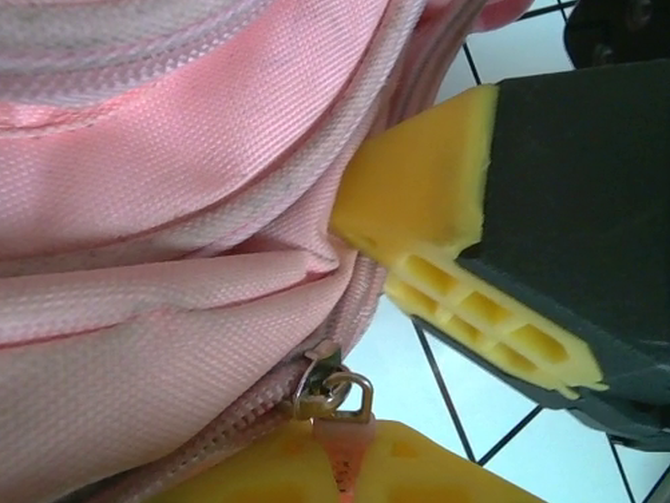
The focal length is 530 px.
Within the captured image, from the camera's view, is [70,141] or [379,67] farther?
[379,67]

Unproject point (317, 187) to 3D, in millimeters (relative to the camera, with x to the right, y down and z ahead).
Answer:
(-3, -12, 98)

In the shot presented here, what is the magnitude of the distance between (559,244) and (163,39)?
0.066 meters

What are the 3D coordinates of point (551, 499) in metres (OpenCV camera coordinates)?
(0.116, 0.133, 0.279)

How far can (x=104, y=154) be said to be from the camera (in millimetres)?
74

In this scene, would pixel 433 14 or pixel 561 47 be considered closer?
pixel 433 14

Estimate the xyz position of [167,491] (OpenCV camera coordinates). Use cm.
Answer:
(-2.2, 3.1, 6.7)

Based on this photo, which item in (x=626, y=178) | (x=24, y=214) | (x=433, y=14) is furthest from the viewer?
(x=433, y=14)

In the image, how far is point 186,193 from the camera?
3.16 inches

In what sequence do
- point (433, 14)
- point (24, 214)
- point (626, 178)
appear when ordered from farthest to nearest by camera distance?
point (433, 14)
point (626, 178)
point (24, 214)

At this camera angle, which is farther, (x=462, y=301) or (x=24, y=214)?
(x=462, y=301)

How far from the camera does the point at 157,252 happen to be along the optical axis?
0.079 metres

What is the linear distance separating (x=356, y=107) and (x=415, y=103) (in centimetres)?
2.7

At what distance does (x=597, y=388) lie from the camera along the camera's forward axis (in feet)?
0.326

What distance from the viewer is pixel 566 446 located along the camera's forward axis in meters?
0.290

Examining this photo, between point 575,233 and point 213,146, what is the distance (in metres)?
0.059

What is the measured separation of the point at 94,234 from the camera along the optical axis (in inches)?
2.92

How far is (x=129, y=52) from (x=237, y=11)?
0.017 metres

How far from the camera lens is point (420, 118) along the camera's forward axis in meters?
0.103

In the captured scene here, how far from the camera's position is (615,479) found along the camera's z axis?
0.309 m

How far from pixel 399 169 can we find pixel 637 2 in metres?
0.093

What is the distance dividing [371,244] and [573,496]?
261 mm

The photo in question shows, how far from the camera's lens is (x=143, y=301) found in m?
0.072
